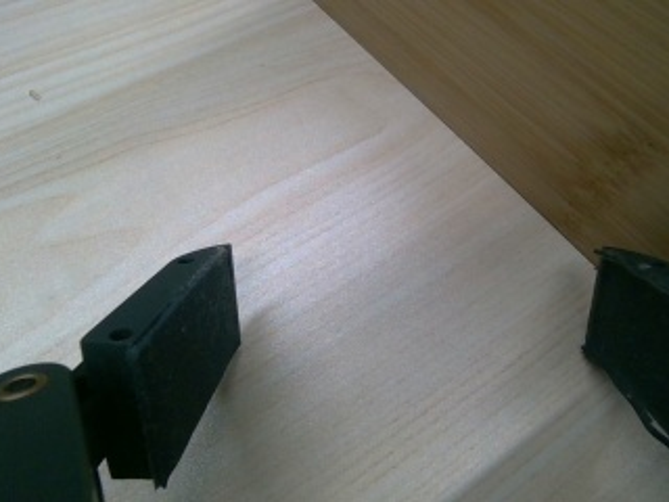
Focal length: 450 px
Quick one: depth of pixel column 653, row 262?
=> 8.6 cm
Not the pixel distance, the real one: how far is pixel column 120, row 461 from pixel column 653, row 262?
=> 10.3 cm
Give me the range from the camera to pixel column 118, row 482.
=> 9.9 cm
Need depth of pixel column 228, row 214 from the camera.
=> 16.1 cm
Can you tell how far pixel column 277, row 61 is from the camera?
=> 19.5 cm
